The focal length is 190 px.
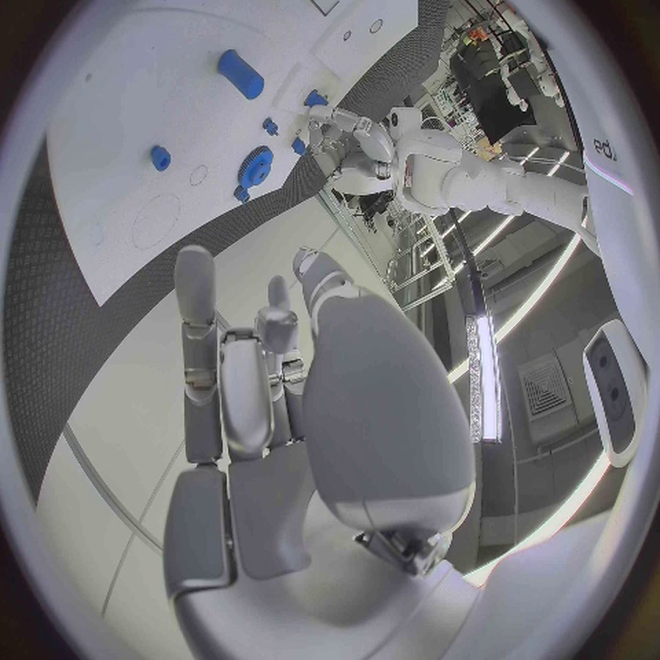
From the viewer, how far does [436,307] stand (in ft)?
8.701

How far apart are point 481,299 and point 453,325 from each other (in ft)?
7.399

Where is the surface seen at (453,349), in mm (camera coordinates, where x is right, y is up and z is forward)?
(1843, -228, 2275)

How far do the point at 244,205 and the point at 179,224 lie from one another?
16.6cm

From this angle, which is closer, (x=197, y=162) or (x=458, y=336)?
(x=197, y=162)

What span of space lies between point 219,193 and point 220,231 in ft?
0.401

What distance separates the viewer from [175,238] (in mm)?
204

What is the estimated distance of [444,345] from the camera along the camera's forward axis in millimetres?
2369

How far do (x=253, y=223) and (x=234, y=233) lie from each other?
8.4 cm

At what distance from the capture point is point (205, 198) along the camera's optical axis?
0.203 metres

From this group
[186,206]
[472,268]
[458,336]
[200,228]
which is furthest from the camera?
[458,336]

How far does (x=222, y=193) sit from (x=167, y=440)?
115.9 cm

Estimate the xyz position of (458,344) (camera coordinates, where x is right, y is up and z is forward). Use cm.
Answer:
(190.6, -16.4, 222.6)

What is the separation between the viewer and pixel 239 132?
0.522ft

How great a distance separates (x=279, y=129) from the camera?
0.211 m

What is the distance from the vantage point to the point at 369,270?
1277 mm

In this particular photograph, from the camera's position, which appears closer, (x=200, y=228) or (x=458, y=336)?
(x=200, y=228)

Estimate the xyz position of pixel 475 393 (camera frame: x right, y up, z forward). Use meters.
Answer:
(0.528, -0.179, 0.508)

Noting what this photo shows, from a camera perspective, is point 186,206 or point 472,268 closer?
point 186,206

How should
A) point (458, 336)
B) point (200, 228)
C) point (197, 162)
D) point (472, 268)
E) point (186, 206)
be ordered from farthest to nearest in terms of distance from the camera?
1. point (458, 336)
2. point (472, 268)
3. point (200, 228)
4. point (186, 206)
5. point (197, 162)

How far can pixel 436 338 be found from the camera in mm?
2488

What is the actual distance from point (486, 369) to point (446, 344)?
7.290 ft

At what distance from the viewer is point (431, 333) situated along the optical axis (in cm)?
256.0
